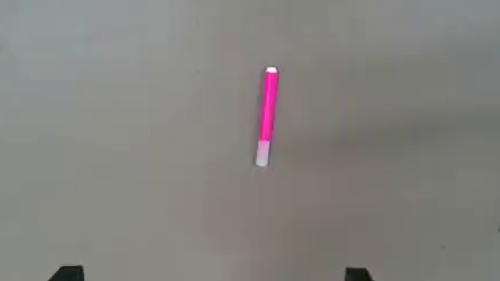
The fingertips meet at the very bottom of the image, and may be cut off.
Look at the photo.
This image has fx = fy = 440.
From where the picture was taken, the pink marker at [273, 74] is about 22.3 in away.
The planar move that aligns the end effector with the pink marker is 1.7 in to the right and 2.8 in up.
